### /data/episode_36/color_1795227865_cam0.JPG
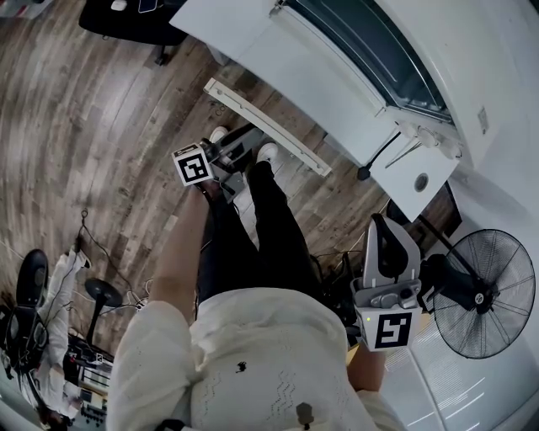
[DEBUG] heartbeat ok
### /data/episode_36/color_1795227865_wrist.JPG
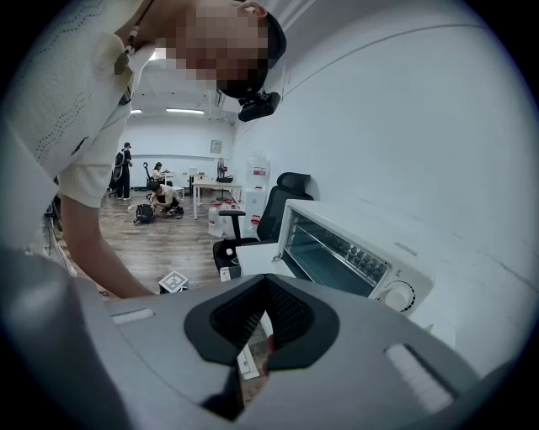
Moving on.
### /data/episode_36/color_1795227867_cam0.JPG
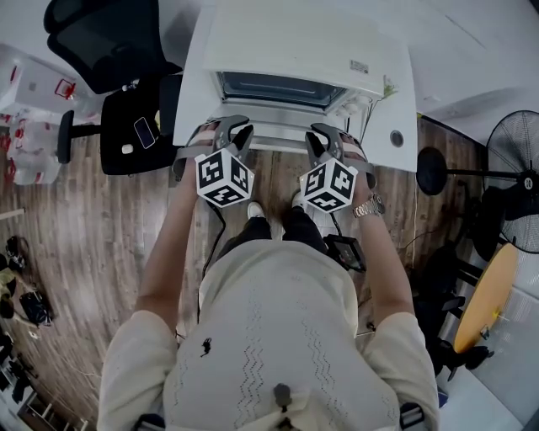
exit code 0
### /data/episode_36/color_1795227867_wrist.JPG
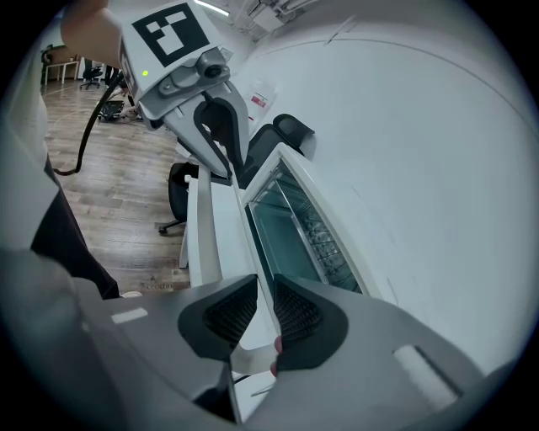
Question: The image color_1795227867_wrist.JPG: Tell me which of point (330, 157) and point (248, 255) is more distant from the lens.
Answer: Point (330, 157).

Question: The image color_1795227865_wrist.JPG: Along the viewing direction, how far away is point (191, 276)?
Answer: Approximately 45.9 inches.

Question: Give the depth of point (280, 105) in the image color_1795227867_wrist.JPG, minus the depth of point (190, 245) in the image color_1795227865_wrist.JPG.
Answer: -24.9 inches.

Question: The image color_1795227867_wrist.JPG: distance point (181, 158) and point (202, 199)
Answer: Approximately 76.7 inches.

